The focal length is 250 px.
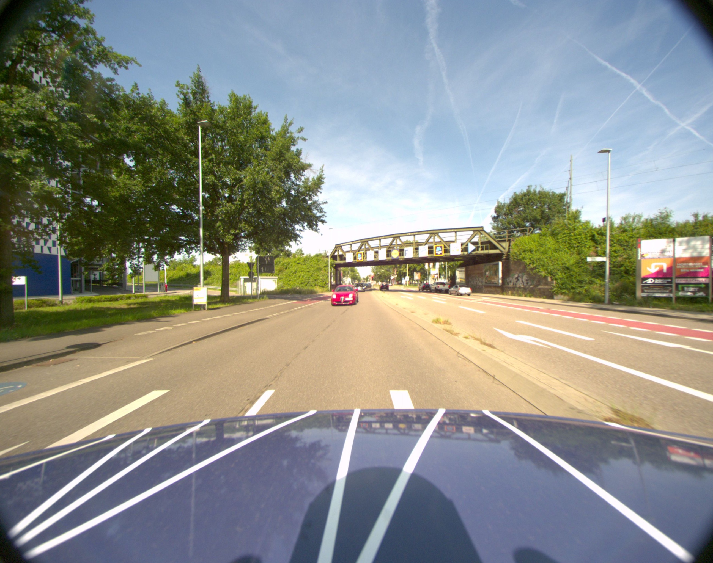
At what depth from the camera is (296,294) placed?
3102 centimetres

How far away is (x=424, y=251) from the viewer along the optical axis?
115ft

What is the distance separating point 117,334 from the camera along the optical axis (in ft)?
26.5

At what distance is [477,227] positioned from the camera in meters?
31.2

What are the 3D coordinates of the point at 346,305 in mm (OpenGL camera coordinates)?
(-743, -1414, -16813)

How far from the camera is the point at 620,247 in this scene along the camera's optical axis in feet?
69.4

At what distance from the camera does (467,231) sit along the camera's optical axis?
3221 centimetres

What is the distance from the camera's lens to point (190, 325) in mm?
10012

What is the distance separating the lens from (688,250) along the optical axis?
46.6 feet

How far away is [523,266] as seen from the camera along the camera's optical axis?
25531 millimetres

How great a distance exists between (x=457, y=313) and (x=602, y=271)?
16348mm

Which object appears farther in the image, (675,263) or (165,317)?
(675,263)

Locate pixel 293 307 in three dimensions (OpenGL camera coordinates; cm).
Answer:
(-452, -159, -1746)

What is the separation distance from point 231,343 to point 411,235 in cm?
3282

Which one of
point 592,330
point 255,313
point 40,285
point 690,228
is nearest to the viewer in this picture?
point 592,330

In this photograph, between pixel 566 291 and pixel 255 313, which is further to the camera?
pixel 566 291

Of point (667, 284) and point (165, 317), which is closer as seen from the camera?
point (165, 317)

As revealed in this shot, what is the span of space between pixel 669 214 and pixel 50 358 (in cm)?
3719

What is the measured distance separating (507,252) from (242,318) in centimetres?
2938

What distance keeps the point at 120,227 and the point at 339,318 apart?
11703mm

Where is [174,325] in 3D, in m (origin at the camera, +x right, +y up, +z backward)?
(-7.21, -1.61, -9.82)

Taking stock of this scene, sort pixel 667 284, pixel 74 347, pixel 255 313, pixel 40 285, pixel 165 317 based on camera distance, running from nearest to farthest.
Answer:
1. pixel 74 347
2. pixel 165 317
3. pixel 255 313
4. pixel 667 284
5. pixel 40 285

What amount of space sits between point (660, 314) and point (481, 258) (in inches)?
1013
